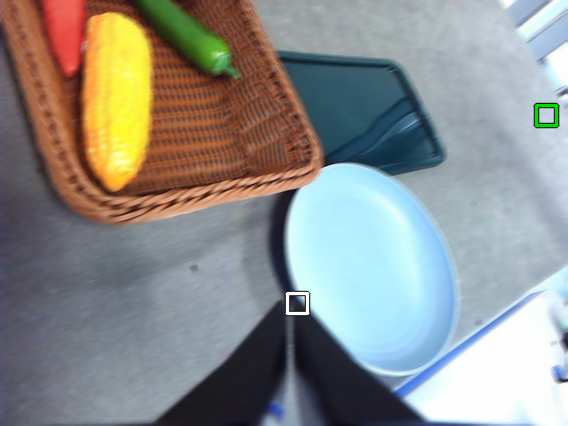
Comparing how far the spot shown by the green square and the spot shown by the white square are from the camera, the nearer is the spot shown by the white square.
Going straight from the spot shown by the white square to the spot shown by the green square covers 88.9cm.
